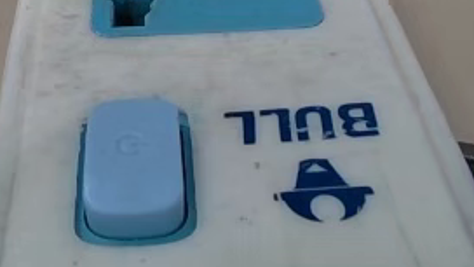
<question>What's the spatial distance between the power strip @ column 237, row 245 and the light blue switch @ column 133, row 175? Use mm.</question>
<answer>~13 mm</answer>
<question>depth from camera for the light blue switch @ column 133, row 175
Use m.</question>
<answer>~0.070 m</answer>
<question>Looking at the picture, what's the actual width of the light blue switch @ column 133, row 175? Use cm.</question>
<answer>~1.0 cm</answer>
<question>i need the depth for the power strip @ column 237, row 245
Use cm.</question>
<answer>~6.8 cm</answer>
